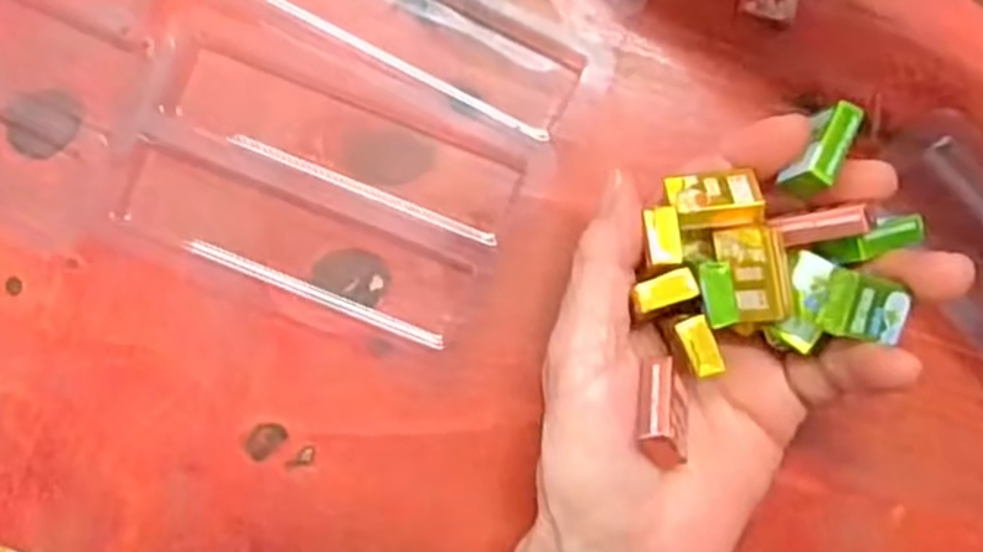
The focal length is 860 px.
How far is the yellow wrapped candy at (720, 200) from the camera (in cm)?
24.4
